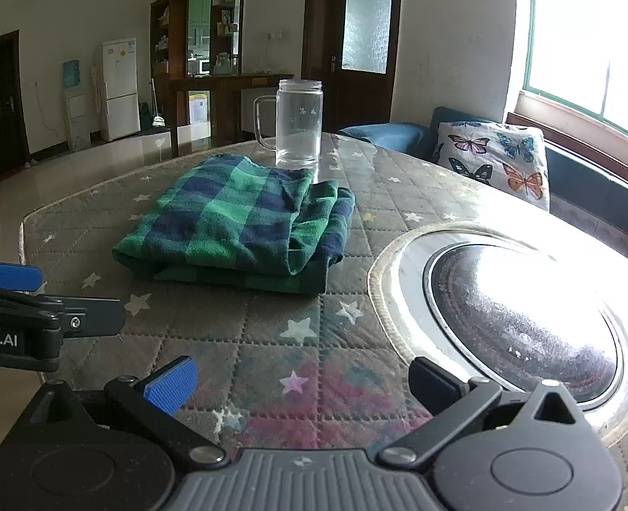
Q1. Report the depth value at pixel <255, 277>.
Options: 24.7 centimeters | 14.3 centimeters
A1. 24.7 centimeters

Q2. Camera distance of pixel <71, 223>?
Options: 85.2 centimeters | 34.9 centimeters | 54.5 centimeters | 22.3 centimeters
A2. 34.9 centimeters

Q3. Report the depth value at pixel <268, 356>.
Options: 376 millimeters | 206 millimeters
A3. 206 millimeters

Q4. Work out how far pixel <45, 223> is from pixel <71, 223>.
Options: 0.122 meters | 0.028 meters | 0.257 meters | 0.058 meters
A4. 0.058 meters

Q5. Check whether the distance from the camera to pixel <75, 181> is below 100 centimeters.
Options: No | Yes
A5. No

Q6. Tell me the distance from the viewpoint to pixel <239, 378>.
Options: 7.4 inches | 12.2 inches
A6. 7.4 inches

